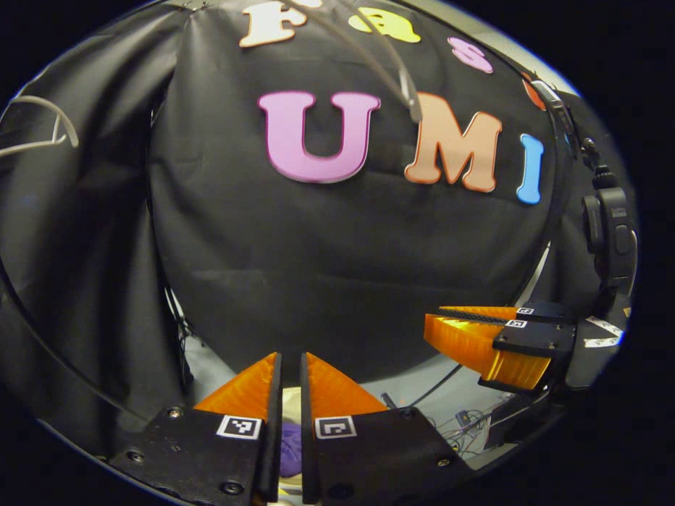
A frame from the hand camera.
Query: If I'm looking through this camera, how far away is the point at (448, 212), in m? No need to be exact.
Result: 0.59 m.
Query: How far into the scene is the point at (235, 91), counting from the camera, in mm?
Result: 417 mm.
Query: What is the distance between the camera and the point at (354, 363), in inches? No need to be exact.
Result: 32 in.
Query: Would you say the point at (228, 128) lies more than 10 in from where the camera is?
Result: Yes.
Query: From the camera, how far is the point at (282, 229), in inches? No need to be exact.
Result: 23 in.
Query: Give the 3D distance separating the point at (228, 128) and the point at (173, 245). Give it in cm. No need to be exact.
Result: 41 cm.
